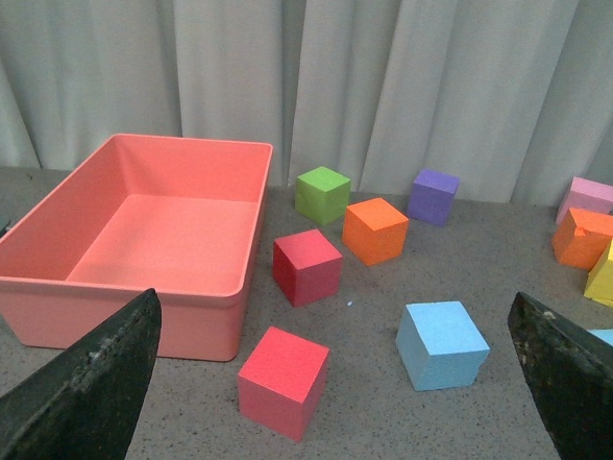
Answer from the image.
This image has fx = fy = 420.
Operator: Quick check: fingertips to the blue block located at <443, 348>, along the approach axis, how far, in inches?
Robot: Approx. 7.6 inches.
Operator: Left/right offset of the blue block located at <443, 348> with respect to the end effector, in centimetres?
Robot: About 12.7 centimetres right, I think.
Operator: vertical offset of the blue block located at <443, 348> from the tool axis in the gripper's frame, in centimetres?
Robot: The gripper should go 21.6 centimetres down.
